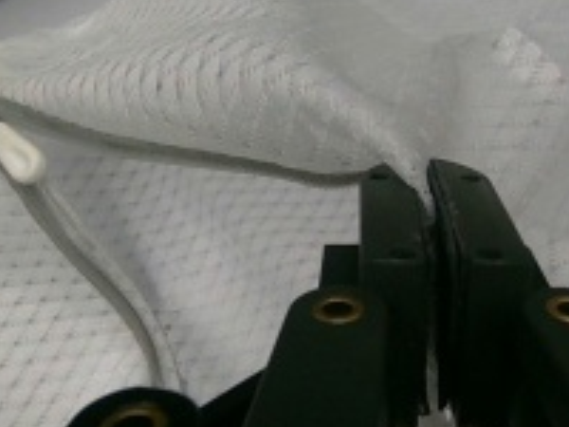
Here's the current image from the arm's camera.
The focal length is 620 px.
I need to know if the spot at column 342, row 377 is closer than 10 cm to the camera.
yes

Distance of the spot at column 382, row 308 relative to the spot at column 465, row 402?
1.9 cm

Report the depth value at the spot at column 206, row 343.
19.5 cm

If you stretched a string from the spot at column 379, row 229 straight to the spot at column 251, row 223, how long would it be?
11.3 cm

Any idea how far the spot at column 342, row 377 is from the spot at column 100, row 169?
16.3 cm

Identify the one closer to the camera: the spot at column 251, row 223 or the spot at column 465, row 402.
the spot at column 465, row 402

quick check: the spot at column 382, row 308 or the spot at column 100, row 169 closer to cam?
the spot at column 382, row 308

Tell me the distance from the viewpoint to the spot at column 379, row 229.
9.0 cm

